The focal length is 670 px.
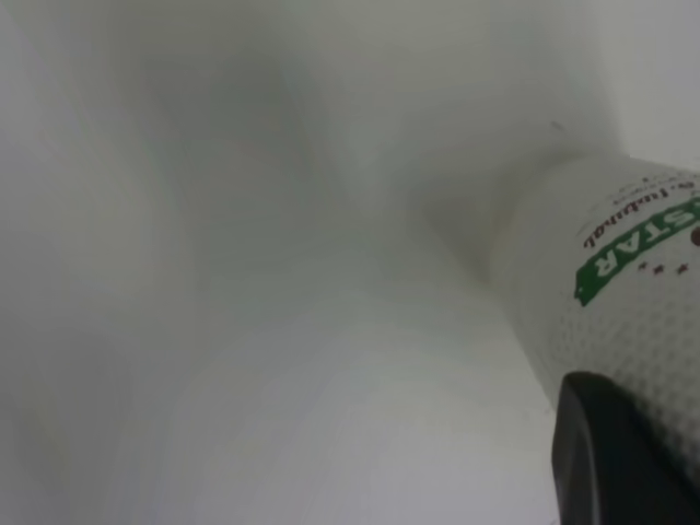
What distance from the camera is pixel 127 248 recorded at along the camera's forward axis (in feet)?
0.671

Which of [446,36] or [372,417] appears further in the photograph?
[372,417]

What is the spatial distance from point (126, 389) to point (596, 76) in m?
0.180

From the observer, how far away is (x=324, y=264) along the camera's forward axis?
215 millimetres

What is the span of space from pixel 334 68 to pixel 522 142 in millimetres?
65

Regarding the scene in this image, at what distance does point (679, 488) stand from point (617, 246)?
6.3cm

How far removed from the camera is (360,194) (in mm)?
212

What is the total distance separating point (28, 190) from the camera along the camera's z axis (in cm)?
19.7

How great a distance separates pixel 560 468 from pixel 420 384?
0.361ft

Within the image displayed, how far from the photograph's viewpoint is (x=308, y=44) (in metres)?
0.200

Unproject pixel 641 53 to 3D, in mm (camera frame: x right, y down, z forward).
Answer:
(91, -70, 216)

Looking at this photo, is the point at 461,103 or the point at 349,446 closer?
the point at 461,103

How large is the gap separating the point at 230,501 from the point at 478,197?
0.132 m

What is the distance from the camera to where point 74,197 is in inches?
7.84

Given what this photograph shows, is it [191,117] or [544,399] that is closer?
[191,117]

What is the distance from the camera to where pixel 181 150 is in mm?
201

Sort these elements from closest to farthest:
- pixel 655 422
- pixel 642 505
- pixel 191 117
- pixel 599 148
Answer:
pixel 642 505 → pixel 655 422 → pixel 191 117 → pixel 599 148

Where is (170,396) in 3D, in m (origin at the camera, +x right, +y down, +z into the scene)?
(-0.060, 0.041, 0.217)

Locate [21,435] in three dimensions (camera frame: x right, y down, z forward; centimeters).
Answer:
(-10.5, 5.2, 21.2)

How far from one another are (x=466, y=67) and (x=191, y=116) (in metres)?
0.085

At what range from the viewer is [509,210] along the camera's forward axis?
22.0cm

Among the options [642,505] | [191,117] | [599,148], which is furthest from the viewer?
[599,148]

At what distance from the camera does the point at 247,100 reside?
20.1cm
